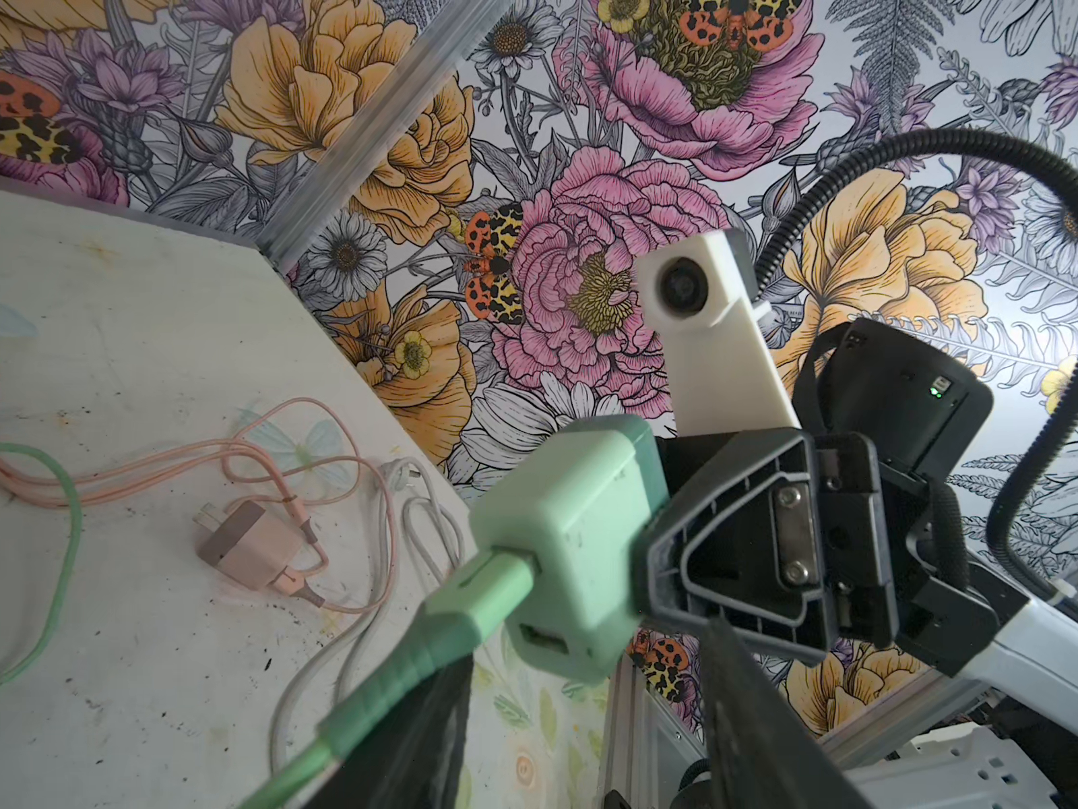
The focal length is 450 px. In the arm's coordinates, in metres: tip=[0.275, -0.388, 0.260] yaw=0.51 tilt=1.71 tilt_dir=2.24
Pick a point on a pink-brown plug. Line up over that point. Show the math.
Pink-brown plug: at (245, 553)
Where the gripper would land: (591, 648)
Offset right in the picture ≈ -0.078 m
Offset up in the picture ≈ 0.181 m
Picture right, in the arm's axes = (cos(yaw), sin(yaw)) = (cos(0.51), sin(0.51)) = (0.873, 0.488)
Picture up, in the arm's axes = (-sin(yaw), cos(yaw)) = (-0.488, 0.873)
Move = offset right * picture right + offset up * picture up = -0.078 * (0.873, 0.488) + 0.181 * (-0.488, 0.873) = (-0.156, 0.120) m
New position = tip + move = (0.275, -0.388) + (-0.156, 0.120) = (0.119, -0.268) m
Length of the move = sqrt((-0.156)^2 + 0.120^2) = 0.197 m
Lined up before the move (within 0.02 m)? 0.197 >= 0.02, so no
